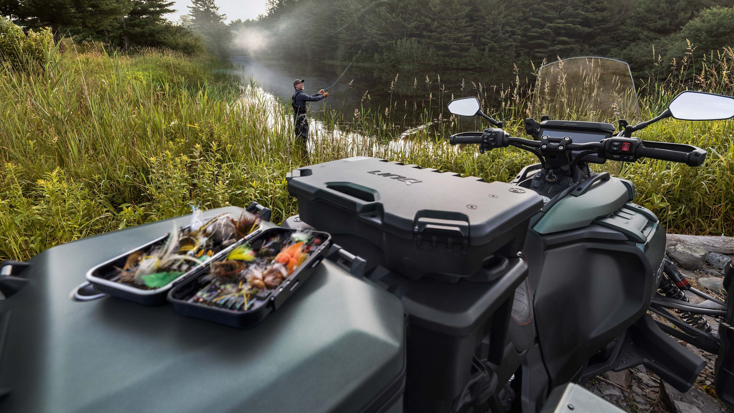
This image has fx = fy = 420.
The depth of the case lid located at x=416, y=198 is 27.9 in.
